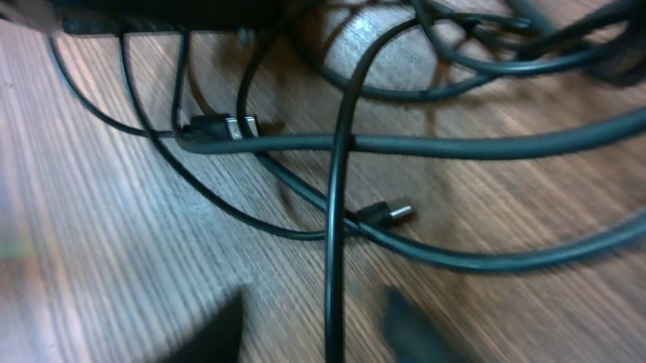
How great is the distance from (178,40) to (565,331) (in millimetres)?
211

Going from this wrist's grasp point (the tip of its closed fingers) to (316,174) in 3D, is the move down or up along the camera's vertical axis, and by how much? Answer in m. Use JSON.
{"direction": "up", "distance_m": 0.037}

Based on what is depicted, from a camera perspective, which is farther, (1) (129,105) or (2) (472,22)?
(1) (129,105)

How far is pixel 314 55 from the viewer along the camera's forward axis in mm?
142

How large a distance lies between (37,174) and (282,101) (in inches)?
7.56

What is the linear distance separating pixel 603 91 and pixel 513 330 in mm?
78

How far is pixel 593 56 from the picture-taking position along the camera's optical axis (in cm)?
9.9

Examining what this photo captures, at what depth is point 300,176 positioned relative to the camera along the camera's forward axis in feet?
0.446

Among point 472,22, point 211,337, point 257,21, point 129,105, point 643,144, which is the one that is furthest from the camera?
point 129,105

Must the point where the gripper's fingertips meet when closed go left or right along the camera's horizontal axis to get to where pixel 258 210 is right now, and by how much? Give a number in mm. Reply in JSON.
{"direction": "left", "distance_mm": 26}

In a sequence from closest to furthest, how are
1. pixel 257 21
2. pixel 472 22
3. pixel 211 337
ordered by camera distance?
pixel 211 337 < pixel 472 22 < pixel 257 21

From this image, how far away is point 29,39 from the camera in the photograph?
0.825 ft

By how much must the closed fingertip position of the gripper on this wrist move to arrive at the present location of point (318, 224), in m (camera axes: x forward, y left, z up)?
(0.035, 0.000, 0.018)

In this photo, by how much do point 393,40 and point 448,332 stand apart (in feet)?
0.353

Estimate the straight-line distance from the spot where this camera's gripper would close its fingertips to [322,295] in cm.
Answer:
3.1

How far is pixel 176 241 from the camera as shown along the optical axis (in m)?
0.159

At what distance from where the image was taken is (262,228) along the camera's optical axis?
13.6 cm

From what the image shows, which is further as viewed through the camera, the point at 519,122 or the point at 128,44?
the point at 128,44

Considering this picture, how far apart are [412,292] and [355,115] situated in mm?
69

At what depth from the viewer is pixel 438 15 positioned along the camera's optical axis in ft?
0.393

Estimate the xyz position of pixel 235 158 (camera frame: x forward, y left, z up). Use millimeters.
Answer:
(151, 39, 10)

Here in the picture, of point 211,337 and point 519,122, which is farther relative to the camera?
point 519,122

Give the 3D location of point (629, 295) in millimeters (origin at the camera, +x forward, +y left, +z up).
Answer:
(89, -85, -32)

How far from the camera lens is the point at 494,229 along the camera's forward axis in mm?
105

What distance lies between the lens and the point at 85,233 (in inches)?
7.44

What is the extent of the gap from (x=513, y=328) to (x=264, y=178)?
10.4 cm

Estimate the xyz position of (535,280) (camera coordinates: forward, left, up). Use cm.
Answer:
(9.8, -6.5, -3.0)
